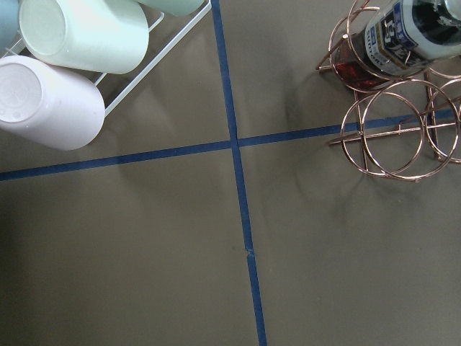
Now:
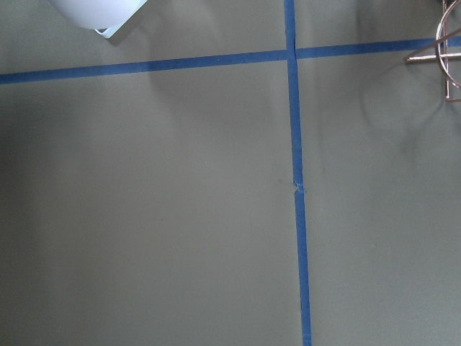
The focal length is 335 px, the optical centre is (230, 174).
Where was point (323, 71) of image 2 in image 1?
[262, 155]
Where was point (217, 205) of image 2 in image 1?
[182, 271]
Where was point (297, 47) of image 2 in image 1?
[239, 138]
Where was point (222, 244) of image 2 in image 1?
[189, 305]
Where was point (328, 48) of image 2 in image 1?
[264, 137]
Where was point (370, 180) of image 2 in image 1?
[310, 242]
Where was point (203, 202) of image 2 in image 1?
[170, 270]
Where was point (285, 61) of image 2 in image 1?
[230, 149]
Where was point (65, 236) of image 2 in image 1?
[53, 306]
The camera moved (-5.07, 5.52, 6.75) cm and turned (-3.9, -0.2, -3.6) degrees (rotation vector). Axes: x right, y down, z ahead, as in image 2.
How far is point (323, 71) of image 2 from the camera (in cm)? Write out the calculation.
Same point in image 1: (262, 155)
Lens distortion: small
With the camera's turn undone = (262, 155) rotated by (3.9, 0.2, 3.6) degrees = (265, 134)
Shift in y = 134 - 71 = 63 px
Pixels from centre = 134 - 174 = -40 px
Depth = (focal length × move down - pixels from centre × move ahead) / shift = (335 × 5.52 - (-40) × 6.75) / 63 = (1849.2 - (-270)) / 63 = 2119.2 / 63 = 33.6 cm
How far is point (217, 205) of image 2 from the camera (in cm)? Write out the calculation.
Same point in image 1: (182, 271)
Lens distortion: small
With the camera's turn undone = (182, 271) rotated by (3.9, 0.2, 3.6) degrees = (179, 244)
Shift in y = 244 - 205 = 39 px
Pixels from centre = 244 - 174 = 70 px
Depth = (focal length × move down - pixels from centre × move ahead) / shift = (335 × 5.52 - 70 × 6.75) / 39 = (1849.2 - 472.5) / 39 = 1376.7 / 39 = 35.3 cm
